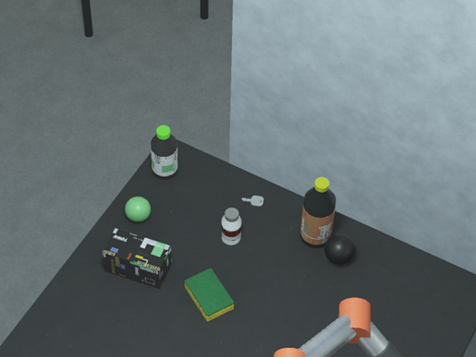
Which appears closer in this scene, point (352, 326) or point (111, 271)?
point (352, 326)

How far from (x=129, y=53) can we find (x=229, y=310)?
1522 mm

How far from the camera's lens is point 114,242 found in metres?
2.661

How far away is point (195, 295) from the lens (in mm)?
2641

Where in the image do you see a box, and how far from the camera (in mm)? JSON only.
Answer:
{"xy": [137, 258], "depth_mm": 2638}

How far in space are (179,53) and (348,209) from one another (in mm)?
895

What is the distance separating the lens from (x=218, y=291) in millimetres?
2649

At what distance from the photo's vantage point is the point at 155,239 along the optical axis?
2.758 metres

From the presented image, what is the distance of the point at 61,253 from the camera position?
11.467ft

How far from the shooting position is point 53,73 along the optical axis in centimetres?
390.9

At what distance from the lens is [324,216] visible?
265.9 centimetres

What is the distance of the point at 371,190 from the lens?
3.282 metres

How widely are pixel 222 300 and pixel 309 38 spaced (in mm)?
716

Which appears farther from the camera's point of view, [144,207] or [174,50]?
[174,50]

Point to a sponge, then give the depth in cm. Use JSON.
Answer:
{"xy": [209, 294], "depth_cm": 264.3}

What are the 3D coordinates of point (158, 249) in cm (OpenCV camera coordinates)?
(-16.9, 15.1, 265.3)

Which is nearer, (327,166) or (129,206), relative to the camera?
(129,206)

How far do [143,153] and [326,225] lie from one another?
1.145 metres

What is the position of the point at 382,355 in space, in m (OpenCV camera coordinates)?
(0.262, 0.321, 2.257)
